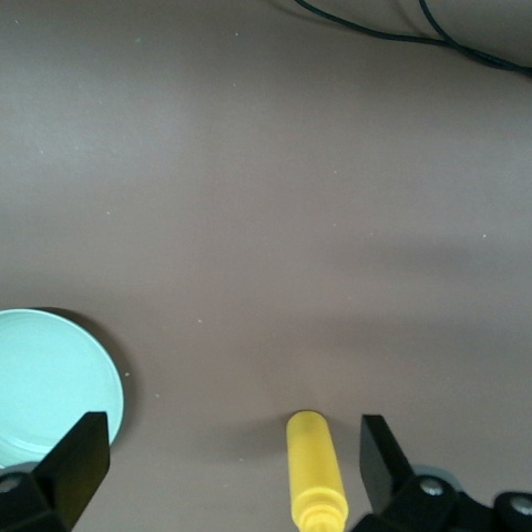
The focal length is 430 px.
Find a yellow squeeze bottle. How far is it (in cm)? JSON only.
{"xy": [314, 464], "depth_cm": 39.6}
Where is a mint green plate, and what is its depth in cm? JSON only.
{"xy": [27, 382], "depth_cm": 48.2}
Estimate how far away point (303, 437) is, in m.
0.443
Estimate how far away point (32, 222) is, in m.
0.455
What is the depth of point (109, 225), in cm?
45.4
